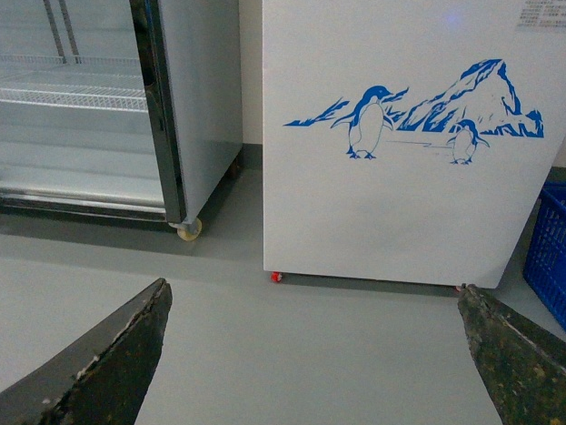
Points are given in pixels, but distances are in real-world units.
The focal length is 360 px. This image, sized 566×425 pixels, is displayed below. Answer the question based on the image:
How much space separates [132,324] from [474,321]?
8.3cm

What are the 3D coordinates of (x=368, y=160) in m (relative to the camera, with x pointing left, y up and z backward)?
(-0.152, 0.092, -0.647)

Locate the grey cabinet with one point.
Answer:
(196, 95)

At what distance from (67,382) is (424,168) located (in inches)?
25.89

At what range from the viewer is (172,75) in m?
0.675

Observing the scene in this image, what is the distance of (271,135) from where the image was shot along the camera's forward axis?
64.0 cm

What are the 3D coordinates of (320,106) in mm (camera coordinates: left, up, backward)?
(-62, 177, -607)

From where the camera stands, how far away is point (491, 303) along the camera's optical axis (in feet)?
0.285

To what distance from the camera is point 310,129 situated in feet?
2.066

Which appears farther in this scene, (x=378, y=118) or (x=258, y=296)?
(x=258, y=296)

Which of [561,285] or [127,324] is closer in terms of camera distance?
[127,324]

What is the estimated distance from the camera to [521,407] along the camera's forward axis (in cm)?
7.6

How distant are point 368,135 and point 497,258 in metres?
0.383

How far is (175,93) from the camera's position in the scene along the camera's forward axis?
70.0cm

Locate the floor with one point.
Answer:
[292, 349]

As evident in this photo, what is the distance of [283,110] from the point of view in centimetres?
61.8

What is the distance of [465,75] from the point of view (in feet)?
1.832

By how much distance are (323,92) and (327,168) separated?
0.136 meters

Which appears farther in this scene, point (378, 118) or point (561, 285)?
point (561, 285)
